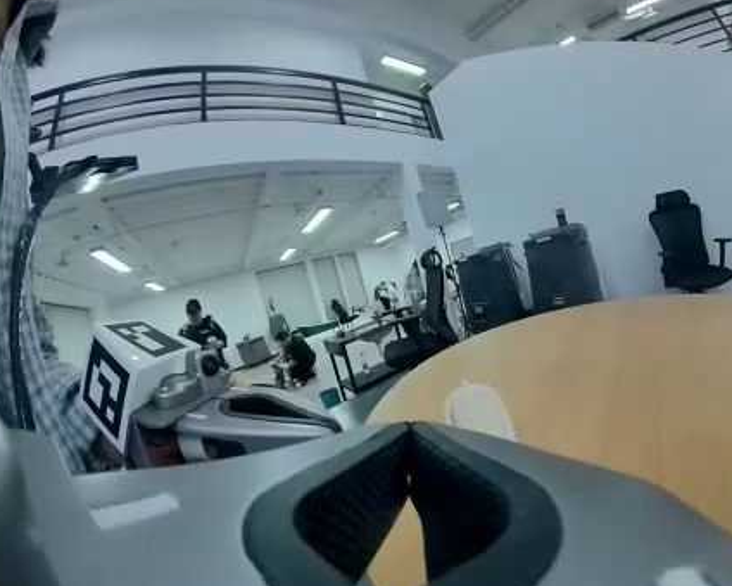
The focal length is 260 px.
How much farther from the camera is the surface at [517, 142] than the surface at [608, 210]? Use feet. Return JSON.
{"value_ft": 2.0}
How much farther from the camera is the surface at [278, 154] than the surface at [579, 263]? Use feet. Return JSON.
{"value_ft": 1.8}
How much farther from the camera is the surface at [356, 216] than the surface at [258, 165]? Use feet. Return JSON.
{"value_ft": 7.6}
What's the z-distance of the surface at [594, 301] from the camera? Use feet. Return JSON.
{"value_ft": 5.3}
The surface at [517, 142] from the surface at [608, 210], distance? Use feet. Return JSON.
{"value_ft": 4.0}
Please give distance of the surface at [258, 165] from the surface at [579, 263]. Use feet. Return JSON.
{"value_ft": 9.2}
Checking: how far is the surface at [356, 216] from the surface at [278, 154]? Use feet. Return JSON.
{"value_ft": 7.8}
